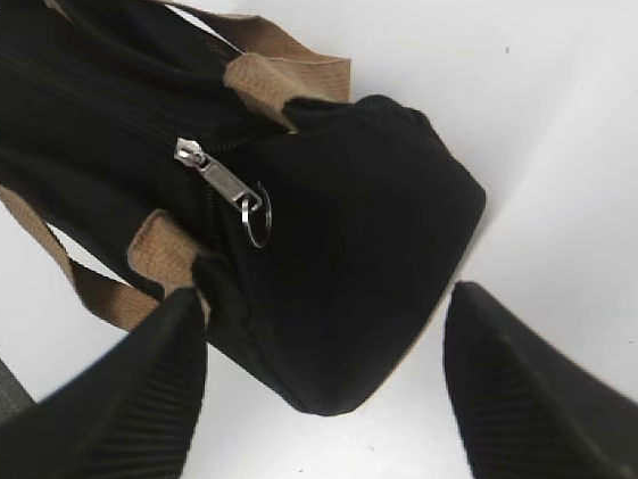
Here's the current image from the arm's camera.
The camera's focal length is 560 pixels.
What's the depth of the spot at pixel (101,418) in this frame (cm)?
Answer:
7.4
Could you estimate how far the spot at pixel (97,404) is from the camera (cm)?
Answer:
7.7
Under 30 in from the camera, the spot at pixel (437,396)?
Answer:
yes
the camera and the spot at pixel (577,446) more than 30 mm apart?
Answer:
yes
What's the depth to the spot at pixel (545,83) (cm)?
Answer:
33.6
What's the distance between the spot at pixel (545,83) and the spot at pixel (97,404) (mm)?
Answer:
330
